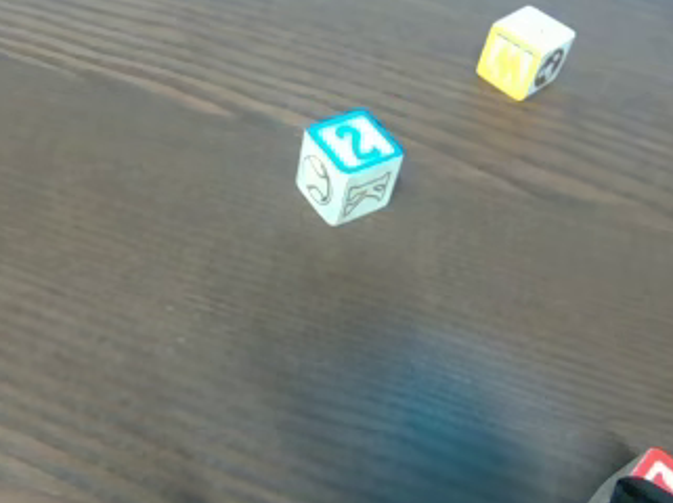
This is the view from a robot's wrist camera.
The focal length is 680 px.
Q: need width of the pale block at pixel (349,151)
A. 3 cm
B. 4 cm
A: B.
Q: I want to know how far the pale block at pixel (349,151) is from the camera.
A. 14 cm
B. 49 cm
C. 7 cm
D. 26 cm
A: D.
